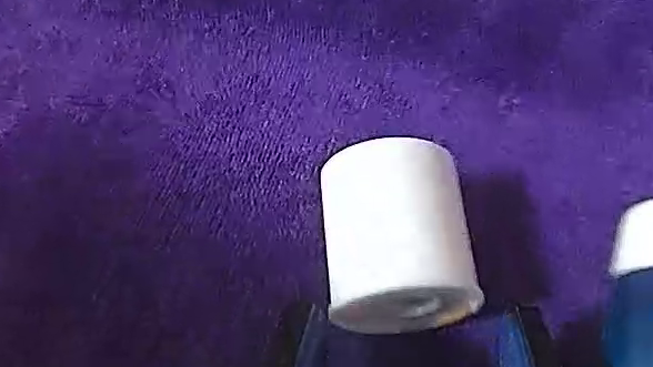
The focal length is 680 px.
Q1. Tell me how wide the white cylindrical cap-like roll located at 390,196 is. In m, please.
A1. My estimate is 0.026 m.

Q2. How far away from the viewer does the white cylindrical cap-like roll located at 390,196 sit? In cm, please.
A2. I'd say 12.2 cm.

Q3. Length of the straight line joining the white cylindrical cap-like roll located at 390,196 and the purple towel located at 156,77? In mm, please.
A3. Somewhere around 87 mm.

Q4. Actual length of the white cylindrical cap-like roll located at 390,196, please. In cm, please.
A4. That's around 3.7 cm.

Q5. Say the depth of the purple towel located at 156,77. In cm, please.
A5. The depth is 17.3 cm.

